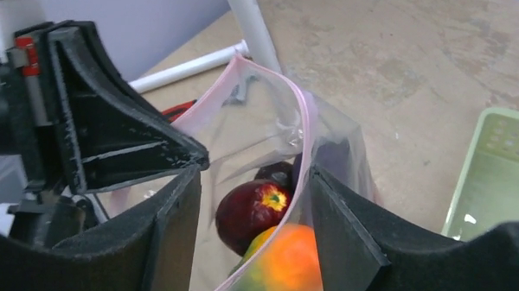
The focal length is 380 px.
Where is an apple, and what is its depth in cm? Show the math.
Location: (248, 210)
Endpoints: (219, 237), (280, 185)
Size in the image = sqrt((280 - 219)**2 + (237 - 185)**2) = 80 px
Real size ~ 7.2 cm
Distance from the camera = focal length * real size / size in the image = 380 * 7.2 / 80 = 34.2 cm
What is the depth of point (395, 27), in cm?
62.8
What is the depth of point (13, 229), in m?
0.389
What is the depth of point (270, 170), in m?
0.349
